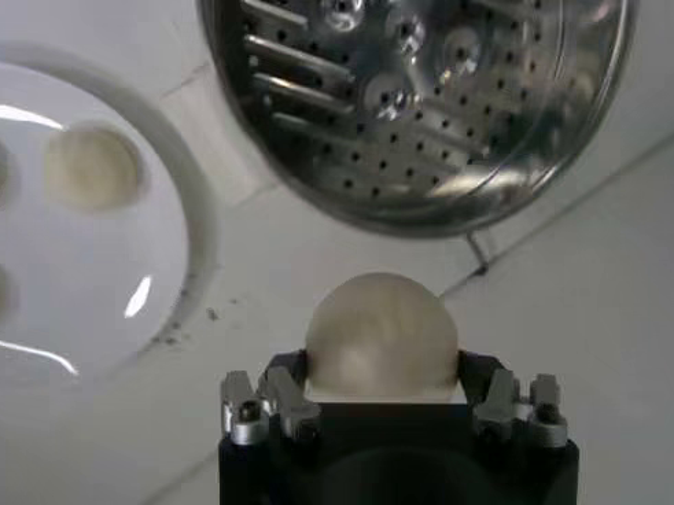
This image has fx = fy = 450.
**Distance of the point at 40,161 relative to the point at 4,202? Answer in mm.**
56

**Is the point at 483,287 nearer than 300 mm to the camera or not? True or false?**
false

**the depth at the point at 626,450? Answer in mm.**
754

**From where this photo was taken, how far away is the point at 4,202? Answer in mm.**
463

